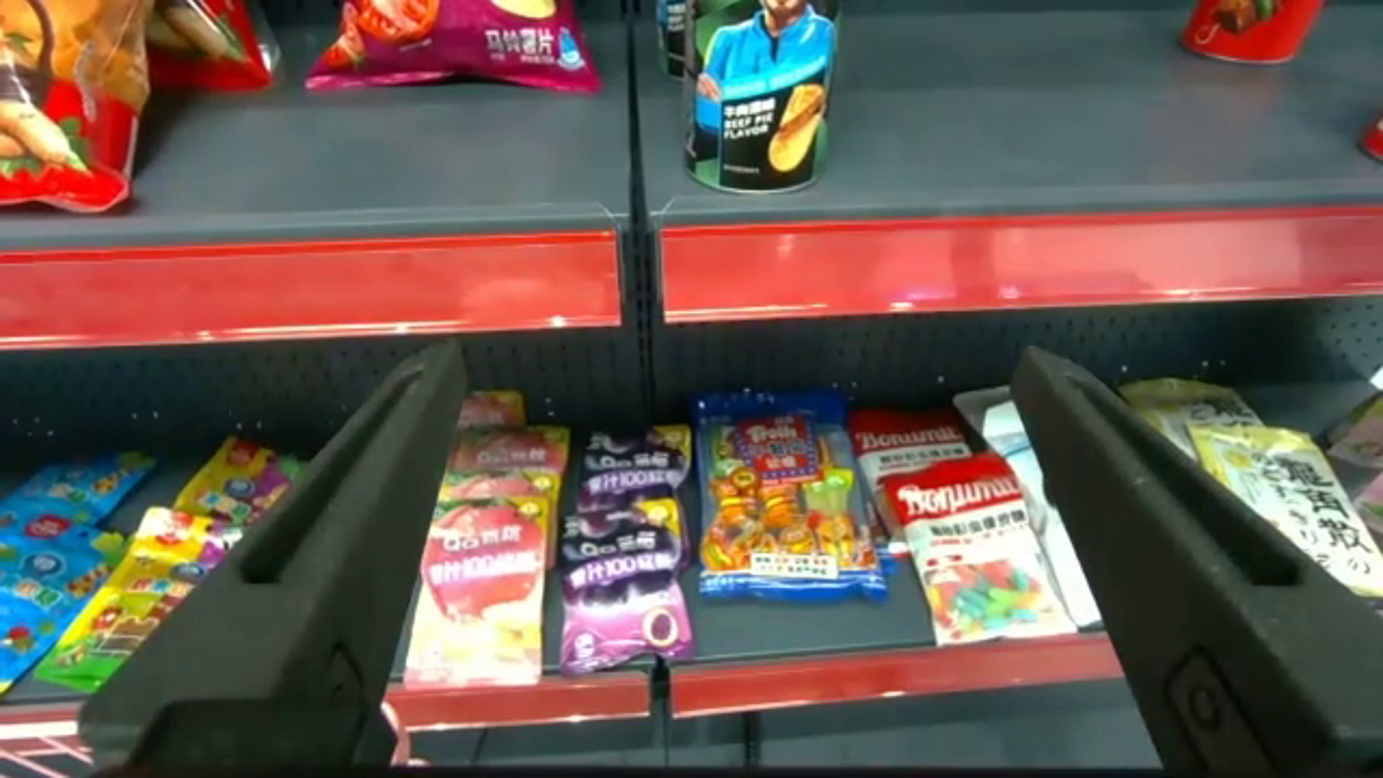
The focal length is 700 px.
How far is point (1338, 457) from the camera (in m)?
0.719
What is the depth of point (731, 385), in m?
0.764
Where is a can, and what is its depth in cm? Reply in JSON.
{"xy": [761, 42], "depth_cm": 27.0}
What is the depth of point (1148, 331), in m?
0.786
